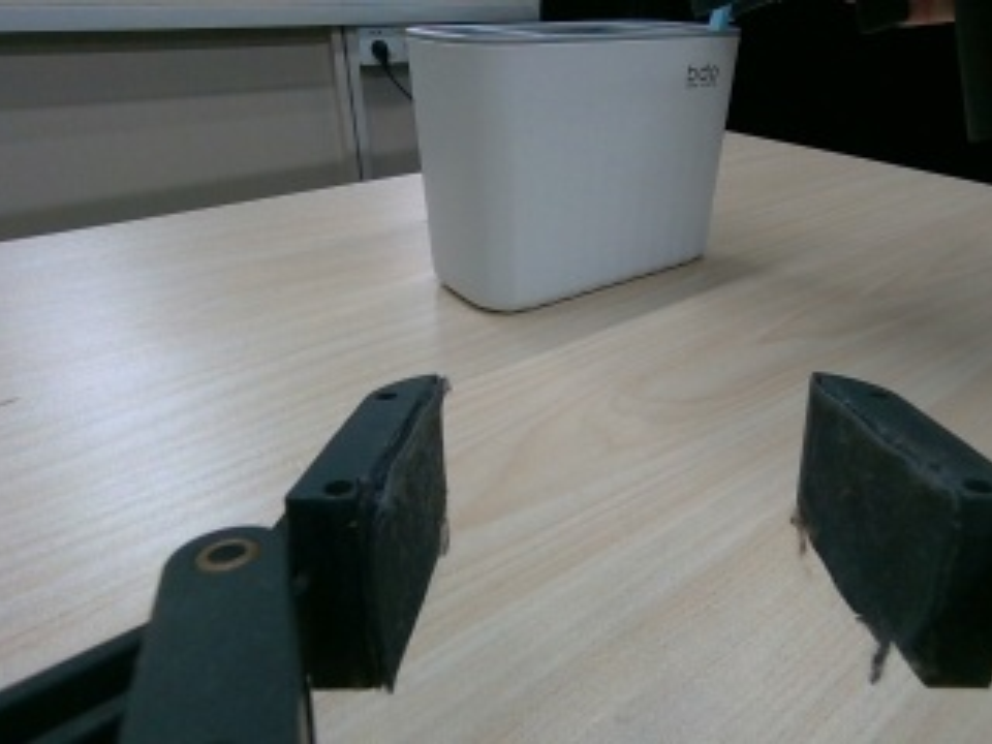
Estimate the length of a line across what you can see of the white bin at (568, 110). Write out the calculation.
True span ≈ 14.1 cm
Opposite edges: (424, 169), (718, 159)
Span in the image = √((718 - 424)² + (169 - 159)²) = 294 px
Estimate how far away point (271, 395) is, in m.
0.240
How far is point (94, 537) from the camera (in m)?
0.178
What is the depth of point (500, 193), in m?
0.270
